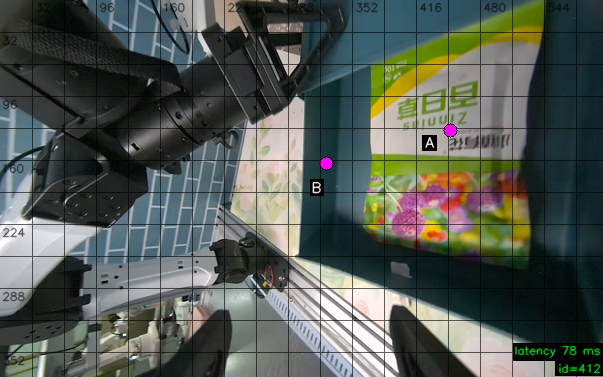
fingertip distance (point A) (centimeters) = 16.5
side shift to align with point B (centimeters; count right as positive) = 2.3
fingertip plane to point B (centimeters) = 16.0
